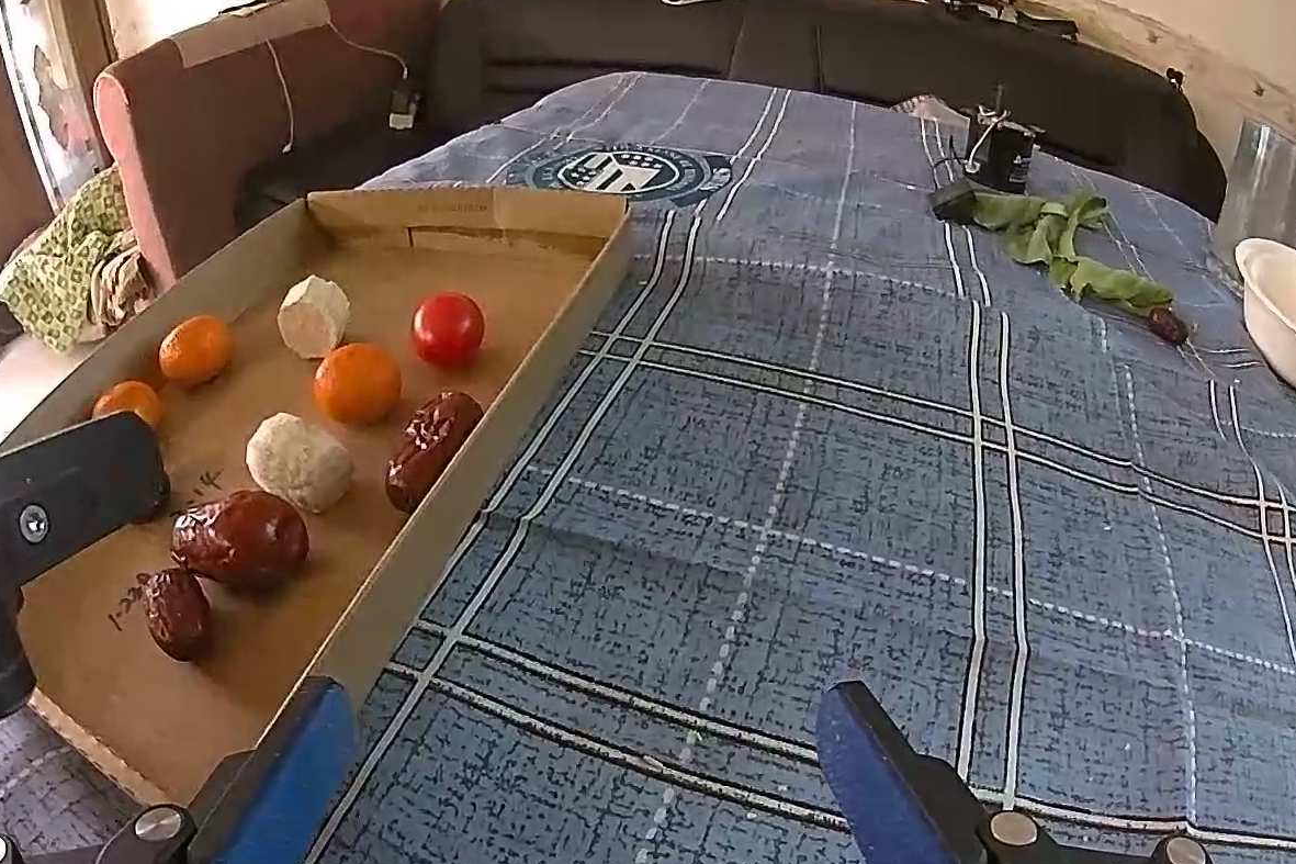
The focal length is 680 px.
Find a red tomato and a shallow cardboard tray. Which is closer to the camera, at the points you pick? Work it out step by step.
Red tomato: pixel (448, 329), depth ≈ 25.1 cm
Shallow cardboard tray: pixel (418, 558), depth ≈ 17.2 cm
Compare the depths: 17.2 < 25.1
Answer: shallow cardboard tray
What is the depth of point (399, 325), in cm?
29.2
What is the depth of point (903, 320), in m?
0.268
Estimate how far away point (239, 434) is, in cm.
24.5
